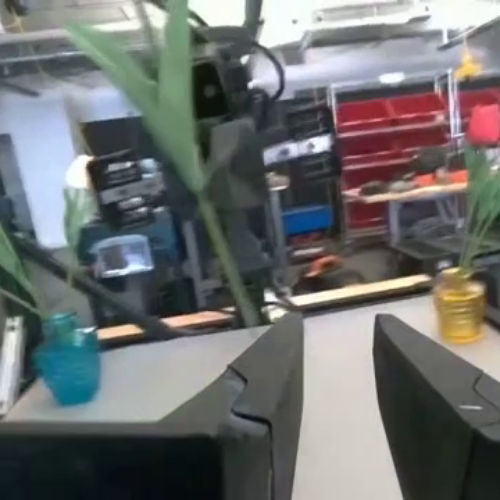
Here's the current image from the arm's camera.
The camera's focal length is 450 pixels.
How long is the teal vase, measured along its longest visible side?
Options: 129 millimetres | 80 millimetres | 206 millimetres
129 millimetres
How far does the teal vase lie from the point of view of this shot?
Options: 599 millimetres | 1039 millimetres | 346 millimetres | 1801 millimetres
599 millimetres
